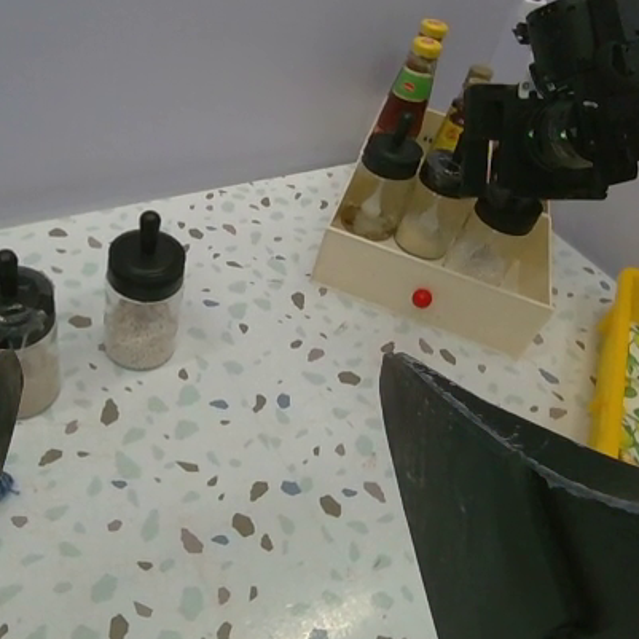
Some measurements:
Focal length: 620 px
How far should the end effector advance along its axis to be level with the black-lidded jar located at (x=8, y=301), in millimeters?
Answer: 188
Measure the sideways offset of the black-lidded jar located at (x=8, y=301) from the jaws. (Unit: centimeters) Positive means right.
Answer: -14.6
